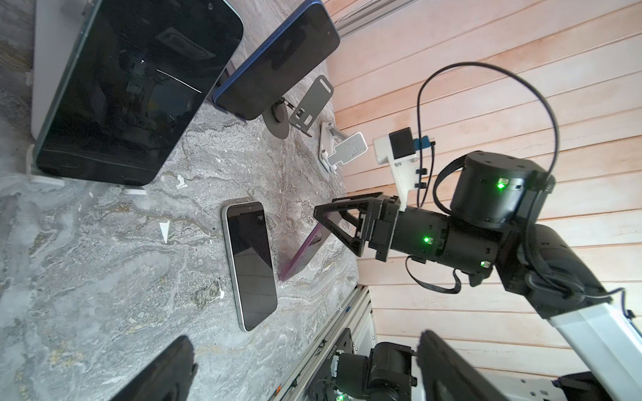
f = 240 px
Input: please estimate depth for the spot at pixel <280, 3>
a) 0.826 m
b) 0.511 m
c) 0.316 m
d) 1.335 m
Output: b
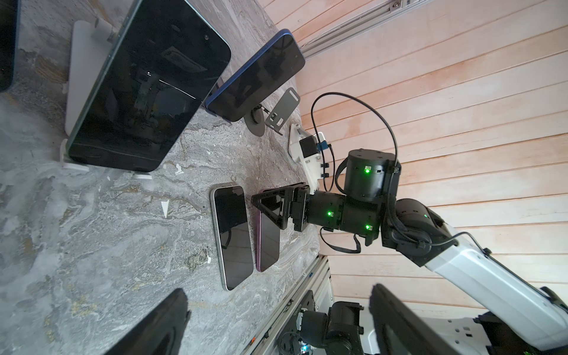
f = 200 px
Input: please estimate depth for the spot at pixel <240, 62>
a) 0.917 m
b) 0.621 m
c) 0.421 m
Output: c
